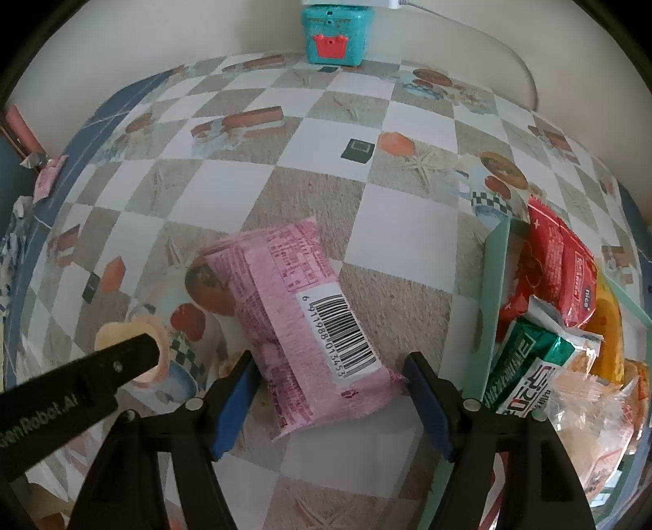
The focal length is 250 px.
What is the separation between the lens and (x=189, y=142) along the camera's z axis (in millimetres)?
180

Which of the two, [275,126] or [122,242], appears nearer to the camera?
[122,242]

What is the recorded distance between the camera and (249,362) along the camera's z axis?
0.10 meters

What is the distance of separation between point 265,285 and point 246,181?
0.11 m

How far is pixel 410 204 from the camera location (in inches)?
5.99

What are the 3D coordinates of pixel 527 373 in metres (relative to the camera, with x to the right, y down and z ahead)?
(0.083, 0.036, 0.077)

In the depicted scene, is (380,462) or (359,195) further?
(359,195)

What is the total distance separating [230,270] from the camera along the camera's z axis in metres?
0.10

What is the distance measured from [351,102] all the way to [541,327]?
0.770 ft

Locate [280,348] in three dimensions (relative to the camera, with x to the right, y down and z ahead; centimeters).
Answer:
(-1.8, 2.2, 8.8)

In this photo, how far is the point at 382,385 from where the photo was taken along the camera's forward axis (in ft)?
0.31

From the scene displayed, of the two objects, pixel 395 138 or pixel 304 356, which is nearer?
pixel 304 356

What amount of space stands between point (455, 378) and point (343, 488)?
86mm

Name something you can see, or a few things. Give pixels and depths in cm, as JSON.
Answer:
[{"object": "pink snack packet", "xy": [301, 321], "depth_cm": 9.1}, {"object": "checkered tablecloth", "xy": [261, 191], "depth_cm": 15.7}]

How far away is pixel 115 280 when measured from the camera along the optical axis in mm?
139

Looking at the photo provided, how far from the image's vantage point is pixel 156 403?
115 millimetres

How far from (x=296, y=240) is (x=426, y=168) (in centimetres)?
12.4

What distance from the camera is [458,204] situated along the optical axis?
0.503ft
